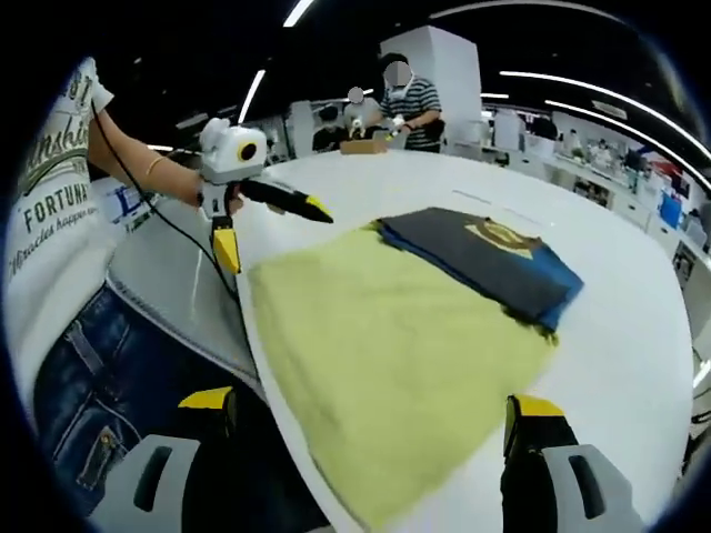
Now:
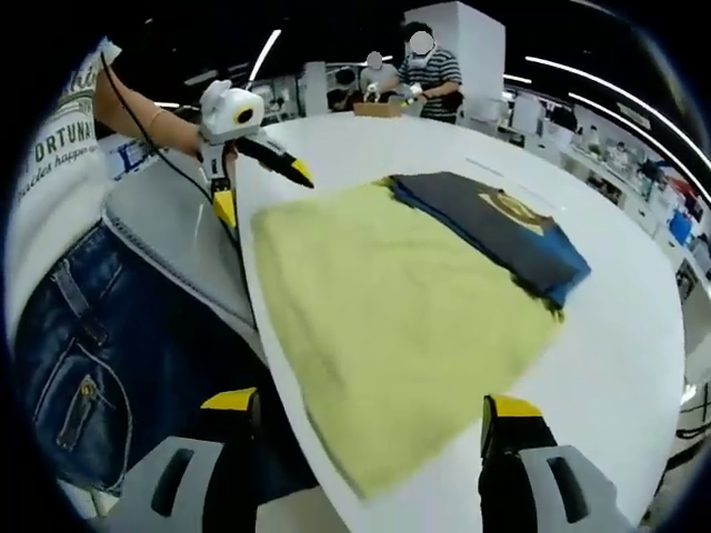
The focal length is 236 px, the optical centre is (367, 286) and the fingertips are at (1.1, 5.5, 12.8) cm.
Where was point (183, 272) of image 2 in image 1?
[187, 332]
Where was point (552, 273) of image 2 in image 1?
[543, 297]
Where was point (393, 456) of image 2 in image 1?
[395, 493]
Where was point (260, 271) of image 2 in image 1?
[259, 324]
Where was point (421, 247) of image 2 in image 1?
[410, 290]
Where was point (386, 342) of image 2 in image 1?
[380, 388]
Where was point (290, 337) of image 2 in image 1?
[290, 385]
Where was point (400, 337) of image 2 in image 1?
[393, 382]
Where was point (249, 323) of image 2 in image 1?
[252, 376]
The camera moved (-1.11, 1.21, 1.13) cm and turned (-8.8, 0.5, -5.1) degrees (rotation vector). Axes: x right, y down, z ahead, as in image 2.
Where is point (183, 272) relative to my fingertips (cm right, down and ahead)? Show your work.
In image 1: (187, 332)
Lens distortion: too large to triangulate
Estimated depth ≈ 14.8 cm
Right of the camera ≈ -14.9 cm
Down from the camera ≈ -1.1 cm
Offset = (right, down, depth) - fingertips = (-14.9, -1.1, 14.8) - (1.1, 5.5, 12.8) = (-16.0, -6.6, 2.0) cm
If I closed now, would that point be between the fingertips? no
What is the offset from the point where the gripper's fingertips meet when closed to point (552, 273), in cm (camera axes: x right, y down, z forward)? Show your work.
In image 1: (543, 297)
Lens distortion: too large to triangulate
Estimated depth ≈ 21.4 cm
Right of the camera ≈ 21.7 cm
Down from the camera ≈ -1.5 cm
Offset = (right, down, depth) - fingertips = (21.7, -1.5, 21.4) - (1.1, 5.5, 12.8) = (20.6, -7.0, 8.6) cm
If I closed now, would that point be between the fingertips? no
